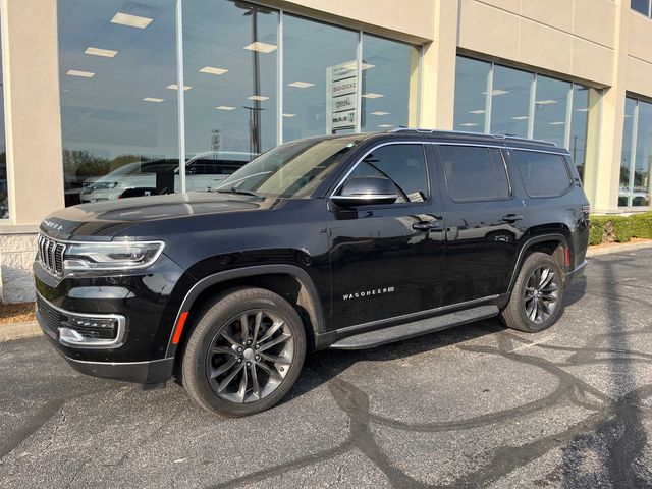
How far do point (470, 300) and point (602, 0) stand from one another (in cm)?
1385

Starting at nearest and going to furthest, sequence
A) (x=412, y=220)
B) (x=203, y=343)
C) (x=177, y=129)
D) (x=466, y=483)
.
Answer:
(x=466, y=483) < (x=203, y=343) < (x=412, y=220) < (x=177, y=129)

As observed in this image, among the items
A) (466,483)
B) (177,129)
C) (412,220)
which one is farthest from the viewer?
(177,129)

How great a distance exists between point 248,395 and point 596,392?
2570mm

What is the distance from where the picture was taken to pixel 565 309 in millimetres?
6383

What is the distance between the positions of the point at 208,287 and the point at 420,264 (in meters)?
1.75

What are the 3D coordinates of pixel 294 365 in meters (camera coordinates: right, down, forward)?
(-0.22, 0.85, 3.58)

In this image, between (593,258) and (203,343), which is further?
(593,258)

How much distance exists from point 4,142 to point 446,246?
5.92 metres

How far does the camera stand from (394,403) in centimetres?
363

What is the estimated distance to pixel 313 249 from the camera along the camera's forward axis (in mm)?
3559

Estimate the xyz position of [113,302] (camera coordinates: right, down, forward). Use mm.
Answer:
(-1229, 333, 2963)

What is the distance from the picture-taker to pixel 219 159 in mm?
8898

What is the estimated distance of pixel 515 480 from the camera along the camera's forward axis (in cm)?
270

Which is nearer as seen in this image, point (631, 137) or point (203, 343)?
point (203, 343)

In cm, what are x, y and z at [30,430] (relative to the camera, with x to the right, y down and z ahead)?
(-189, 119, 327)

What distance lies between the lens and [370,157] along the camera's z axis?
405cm

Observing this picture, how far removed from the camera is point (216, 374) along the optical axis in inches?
130

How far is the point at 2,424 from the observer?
11.0ft

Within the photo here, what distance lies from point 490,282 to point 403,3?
24.5ft

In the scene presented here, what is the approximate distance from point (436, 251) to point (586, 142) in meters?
14.2

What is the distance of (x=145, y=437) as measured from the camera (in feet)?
10.4

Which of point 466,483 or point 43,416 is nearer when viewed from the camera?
point 466,483
